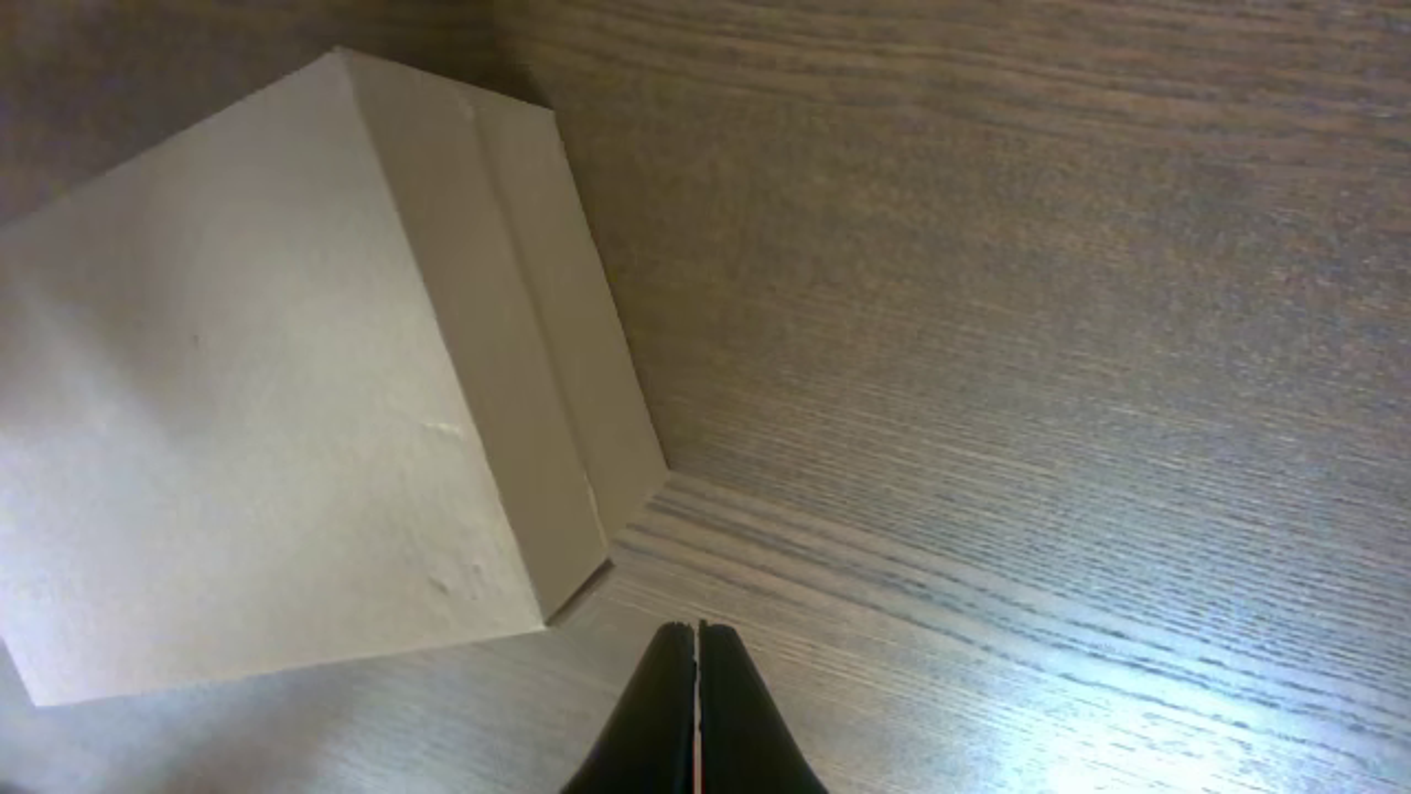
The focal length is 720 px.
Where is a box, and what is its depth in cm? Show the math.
Position in the image: (331, 455)
Endpoints: (262, 92), (349, 659)
Span in pixels = sqrt((349 - 262)**2 + (659 - 92)**2) = 574 px
Real span ~ 14.0 cm
Depth = focal length * real span / span in pixels = 720 * 14.0 / 574 = 17.6 cm
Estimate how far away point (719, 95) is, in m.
0.227
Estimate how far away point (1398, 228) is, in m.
0.188
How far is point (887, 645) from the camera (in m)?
0.254
